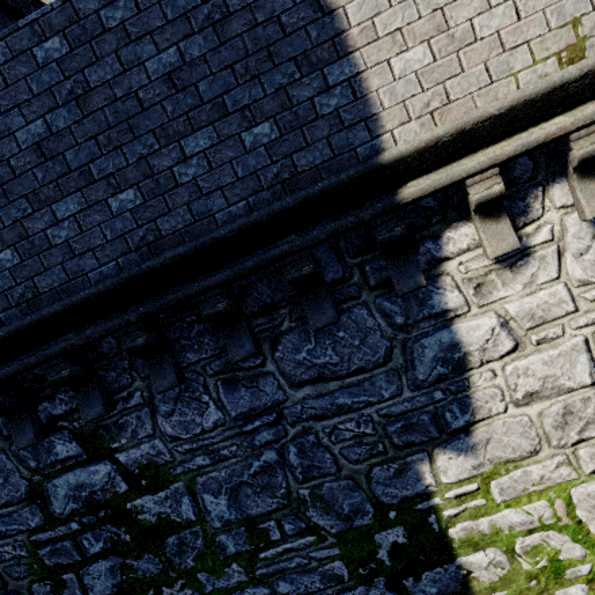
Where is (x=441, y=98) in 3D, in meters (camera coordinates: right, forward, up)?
(1.31, 3.83, 1.78)

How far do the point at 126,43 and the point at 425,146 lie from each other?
292 centimetres

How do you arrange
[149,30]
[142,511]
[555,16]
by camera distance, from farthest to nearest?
[142,511], [149,30], [555,16]

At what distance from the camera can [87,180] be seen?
15.1 feet

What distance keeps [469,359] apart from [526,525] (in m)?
2.18

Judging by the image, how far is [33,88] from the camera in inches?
180

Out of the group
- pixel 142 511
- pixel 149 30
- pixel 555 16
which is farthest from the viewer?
pixel 142 511

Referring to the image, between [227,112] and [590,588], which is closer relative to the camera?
[227,112]

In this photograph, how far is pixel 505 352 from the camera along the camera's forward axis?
4.51 metres

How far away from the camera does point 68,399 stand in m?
5.65

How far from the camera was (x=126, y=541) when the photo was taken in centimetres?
583

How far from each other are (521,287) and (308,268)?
227cm

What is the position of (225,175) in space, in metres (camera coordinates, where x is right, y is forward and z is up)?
(-0.66, 4.32, 1.16)

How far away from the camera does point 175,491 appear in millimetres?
5571

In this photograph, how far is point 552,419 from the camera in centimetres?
451

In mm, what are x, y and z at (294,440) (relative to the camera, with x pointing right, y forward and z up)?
(-16, 5151, -1718)

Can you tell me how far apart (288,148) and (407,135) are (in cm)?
111

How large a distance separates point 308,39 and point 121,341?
3586 millimetres

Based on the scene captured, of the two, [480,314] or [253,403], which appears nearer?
[480,314]

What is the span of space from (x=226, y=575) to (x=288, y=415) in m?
2.41

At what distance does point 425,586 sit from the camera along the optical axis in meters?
5.11

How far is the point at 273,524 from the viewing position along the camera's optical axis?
5.38m

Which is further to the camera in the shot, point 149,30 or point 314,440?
point 314,440
